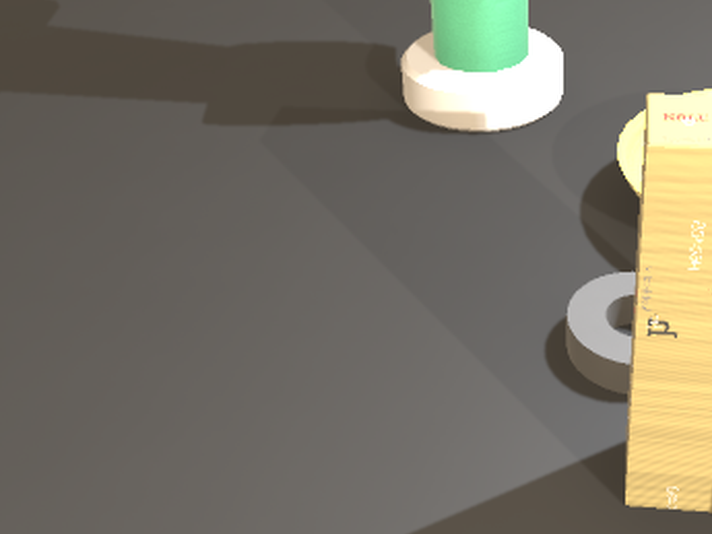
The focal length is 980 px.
Looking at this photo, what's the depth of the spot at 38,339?
a. 95 cm b. 54 cm
b. 54 cm
From the camera's point of view, is the spot at 576,372 more than 20 cm away?
a. No b. Yes
b. Yes
Quick one: the spot at 230,487 or the spot at 347,73, which is farther out from the camera?
a. the spot at 347,73 b. the spot at 230,487
a. the spot at 347,73
